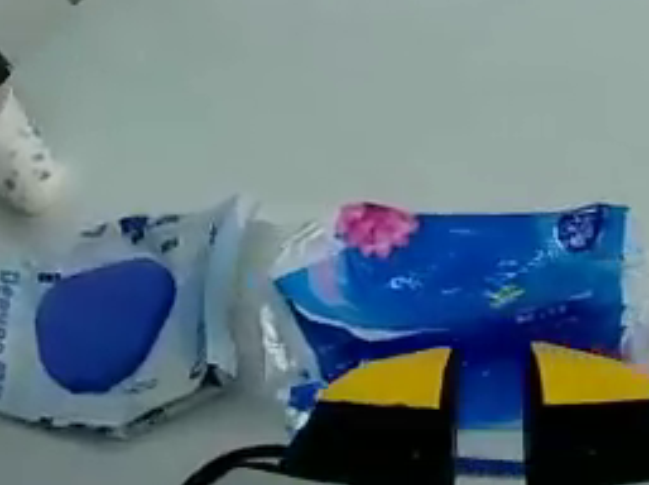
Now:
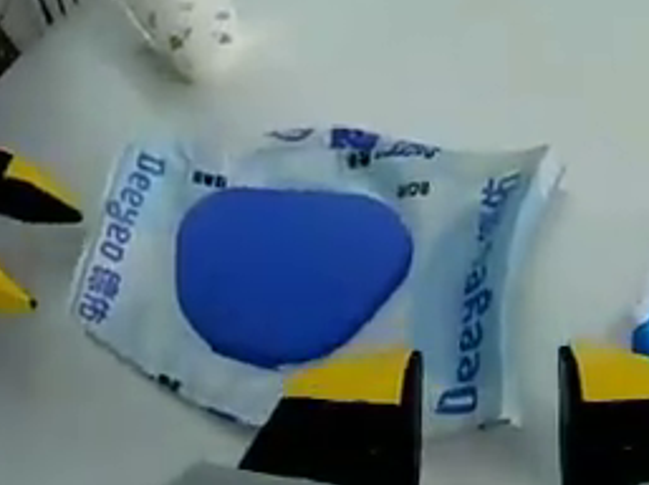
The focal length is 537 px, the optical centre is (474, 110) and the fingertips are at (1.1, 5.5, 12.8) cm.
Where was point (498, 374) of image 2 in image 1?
[209, 347]
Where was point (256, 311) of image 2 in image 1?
[91, 356]
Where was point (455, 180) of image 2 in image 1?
[193, 231]
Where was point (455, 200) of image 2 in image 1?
[194, 244]
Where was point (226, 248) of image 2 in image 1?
[67, 320]
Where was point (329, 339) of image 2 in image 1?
[134, 360]
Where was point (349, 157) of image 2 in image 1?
[132, 236]
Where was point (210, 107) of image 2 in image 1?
[45, 228]
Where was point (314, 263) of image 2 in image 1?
[119, 311]
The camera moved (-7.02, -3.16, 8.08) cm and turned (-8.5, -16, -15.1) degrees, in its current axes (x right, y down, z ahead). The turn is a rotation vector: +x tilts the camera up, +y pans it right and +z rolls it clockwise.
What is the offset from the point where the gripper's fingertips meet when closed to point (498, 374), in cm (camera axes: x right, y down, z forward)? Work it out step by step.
In image 1: (209, 347)
Lens distortion: significant, but it mostly cancels in the depth
Without the rotation = (209, 347) rotated by (8.5, 16, 15.1) degrees = (348, 192)
Disparity in y = 192 − 374 = -182 px
Pixels from centre = 192 − 110 = 82 px
Depth = (focal length × move down − pixels from centre × move ahead) ÷ disparity = (537 × (-3.16) − 82 × 8.08) ÷ (-182) = (-1696.92 − 662.56) ÷ (-182) = -2359.48 ÷ (-182) = 13.0 cm
Right of the camera ≈ 0.6 cm
Down from the camera ≈ 7.0 cm
From the fingertips = (right, down, depth) − fingertips = (0.6, 7.0, 13.0) − (1.1, 5.5, 12.8) = (-0.5, 1.5, 0.2) cm
Between the fingers? maybe
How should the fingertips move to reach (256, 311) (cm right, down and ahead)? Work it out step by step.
In image 1: (91, 356)
Lens distortion: too large to triangulate
Depth by eye ≈ 17.3 cm
Right of the camera ≈ -7.9 cm
Down from the camera ≈ 7.3 cm
From the fingertips = (right, down, depth) − fingertips = (-7.9, 7.3, 17.3) − (1.1, 5.5, 12.8) = (-9.0, 1.8, 4.5) cm
Between the fingers? no
